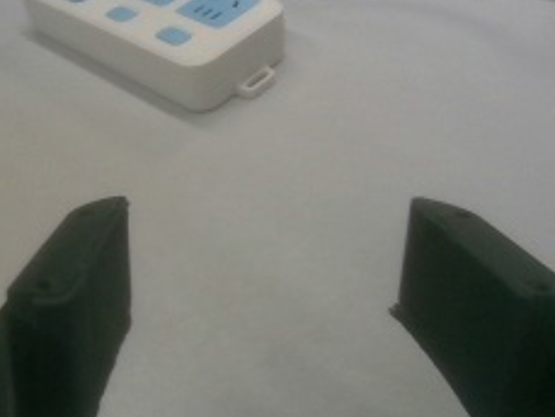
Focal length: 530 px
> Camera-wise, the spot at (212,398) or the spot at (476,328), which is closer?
The spot at (476,328).
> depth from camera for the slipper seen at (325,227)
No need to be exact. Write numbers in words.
Not found.
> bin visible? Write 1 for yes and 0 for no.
0
